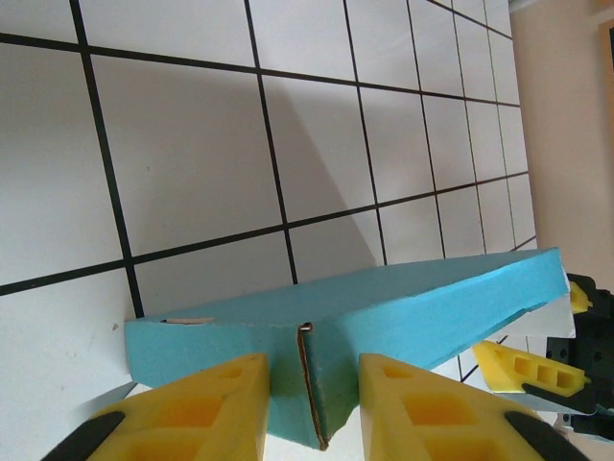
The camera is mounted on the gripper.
### Left/right offset of the teal box at x=416, y=312 with respect to the end effector? A rough figure will do.
right: 3cm

### How far does the camera sit from the teal box at x=416, y=312? A rough figure will do.
12cm

